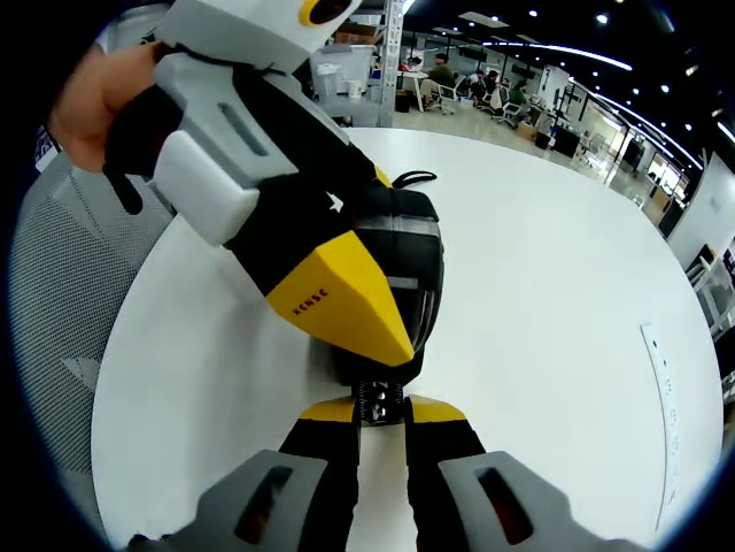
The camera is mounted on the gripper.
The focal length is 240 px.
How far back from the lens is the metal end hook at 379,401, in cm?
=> Maybe 10.7 cm.
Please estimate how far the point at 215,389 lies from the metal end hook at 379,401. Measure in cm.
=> Somewhere around 10.5 cm.
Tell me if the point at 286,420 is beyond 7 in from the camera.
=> no
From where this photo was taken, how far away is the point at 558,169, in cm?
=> About 39.4 cm from the camera.
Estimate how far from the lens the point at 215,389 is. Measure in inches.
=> The depth is 4.7 in.
